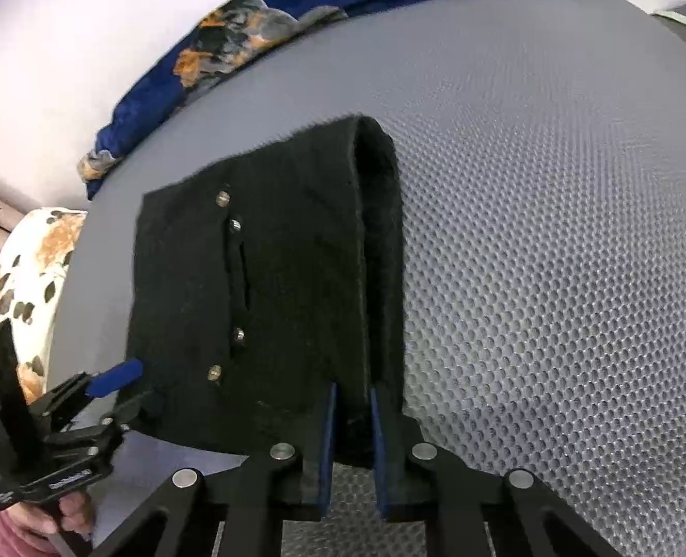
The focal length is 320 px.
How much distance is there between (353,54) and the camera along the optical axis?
0.304 meters

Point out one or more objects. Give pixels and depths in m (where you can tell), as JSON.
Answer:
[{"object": "pants", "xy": [263, 310], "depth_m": 0.161}, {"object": "spotted cushion", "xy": [31, 279]}]

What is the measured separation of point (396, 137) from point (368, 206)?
0.090 metres

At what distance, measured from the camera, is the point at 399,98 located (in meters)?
0.241

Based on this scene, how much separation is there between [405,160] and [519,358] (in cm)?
14.9

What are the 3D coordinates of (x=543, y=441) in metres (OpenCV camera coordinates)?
(0.093, 0.073, 0.111)

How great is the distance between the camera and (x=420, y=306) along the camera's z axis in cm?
16.3

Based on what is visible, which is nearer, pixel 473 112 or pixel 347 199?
pixel 347 199

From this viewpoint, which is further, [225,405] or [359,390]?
[225,405]

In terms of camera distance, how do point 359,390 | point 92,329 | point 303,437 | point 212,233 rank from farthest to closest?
point 92,329
point 212,233
point 359,390
point 303,437

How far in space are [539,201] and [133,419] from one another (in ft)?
0.947

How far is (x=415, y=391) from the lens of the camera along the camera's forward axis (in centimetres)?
14.7

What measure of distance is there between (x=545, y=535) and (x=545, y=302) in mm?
120

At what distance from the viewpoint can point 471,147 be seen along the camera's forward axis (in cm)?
19.1

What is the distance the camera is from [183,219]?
0.751ft

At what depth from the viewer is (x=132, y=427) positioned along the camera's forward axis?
0.528ft

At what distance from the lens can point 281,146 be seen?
175 mm

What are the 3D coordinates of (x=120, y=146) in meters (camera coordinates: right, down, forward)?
(-0.465, -0.289, 0.503)
